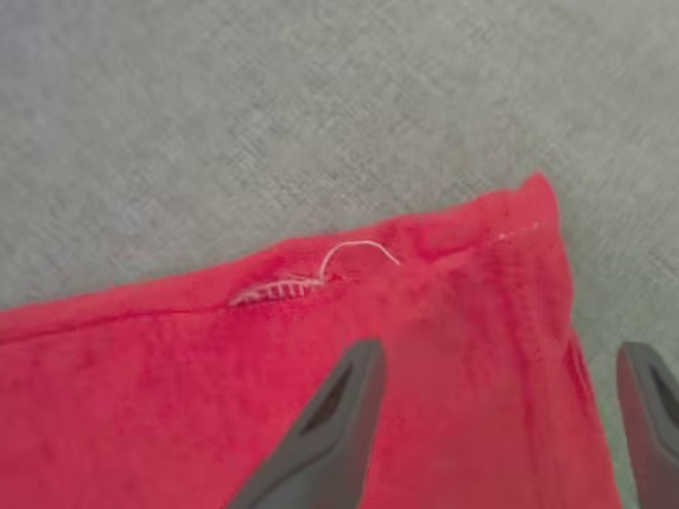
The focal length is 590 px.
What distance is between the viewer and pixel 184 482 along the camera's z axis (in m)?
0.156

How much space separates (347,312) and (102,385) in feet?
0.207

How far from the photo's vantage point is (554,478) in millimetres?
140

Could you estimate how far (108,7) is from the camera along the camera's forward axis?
19.8 cm

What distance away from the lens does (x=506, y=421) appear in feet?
0.479

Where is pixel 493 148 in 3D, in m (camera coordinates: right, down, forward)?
(0.046, -0.032, 0.171)

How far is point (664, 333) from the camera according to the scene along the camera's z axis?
5.90 inches

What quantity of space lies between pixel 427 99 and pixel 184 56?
73mm

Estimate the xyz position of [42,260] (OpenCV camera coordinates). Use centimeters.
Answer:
(-7.7, 0.2, 17.9)

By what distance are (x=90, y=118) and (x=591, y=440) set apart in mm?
166

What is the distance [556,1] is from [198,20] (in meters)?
0.114

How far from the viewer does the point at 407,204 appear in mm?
168

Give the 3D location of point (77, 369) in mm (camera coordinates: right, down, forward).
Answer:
(-64, 29, 166)

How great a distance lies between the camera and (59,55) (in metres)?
0.196

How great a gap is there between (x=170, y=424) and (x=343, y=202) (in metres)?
0.072

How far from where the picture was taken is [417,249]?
158mm

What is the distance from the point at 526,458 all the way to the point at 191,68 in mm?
148

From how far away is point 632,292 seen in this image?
15.4 centimetres
